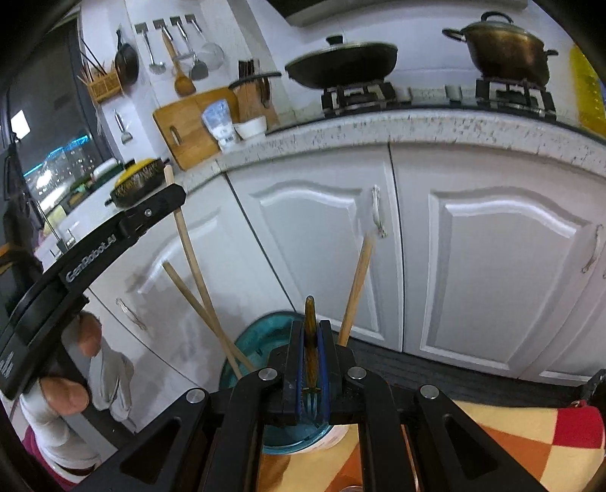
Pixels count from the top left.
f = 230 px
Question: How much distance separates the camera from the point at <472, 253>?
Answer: Roughly 348 millimetres

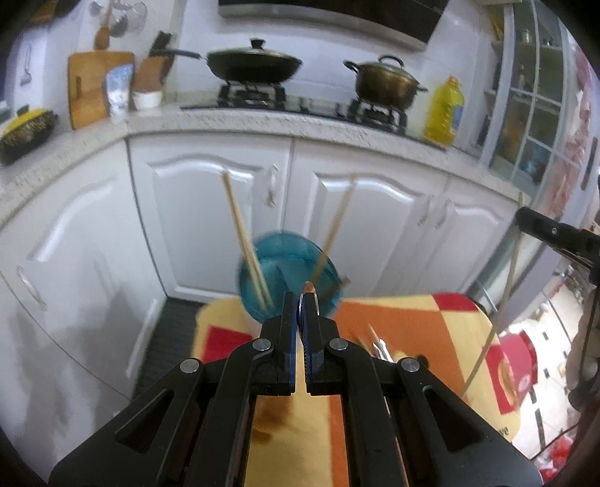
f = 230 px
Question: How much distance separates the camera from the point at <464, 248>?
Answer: Roughly 705 millimetres

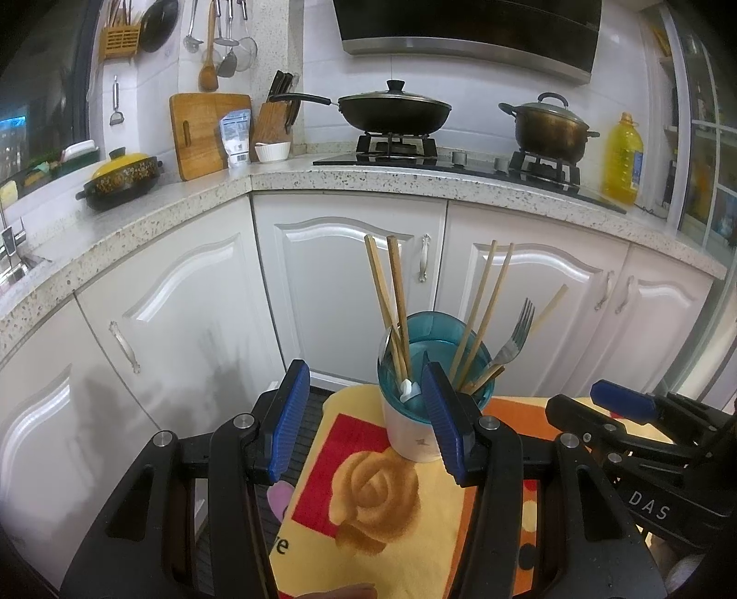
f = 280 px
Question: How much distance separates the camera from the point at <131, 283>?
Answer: Roughly 338 millimetres

